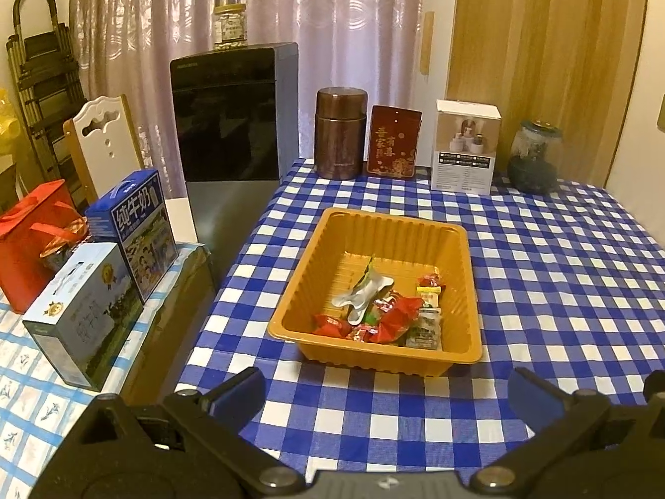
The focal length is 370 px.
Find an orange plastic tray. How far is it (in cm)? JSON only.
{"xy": [398, 229], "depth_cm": 56.1}
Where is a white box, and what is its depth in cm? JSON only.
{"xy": [465, 147], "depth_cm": 73.7}
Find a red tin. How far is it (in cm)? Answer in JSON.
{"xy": [394, 141], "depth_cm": 77.1}
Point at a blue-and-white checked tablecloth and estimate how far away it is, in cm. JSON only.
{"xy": [572, 274], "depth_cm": 58.7}
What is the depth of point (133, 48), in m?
1.284
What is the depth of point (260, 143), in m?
0.934
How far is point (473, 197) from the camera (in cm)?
78.6
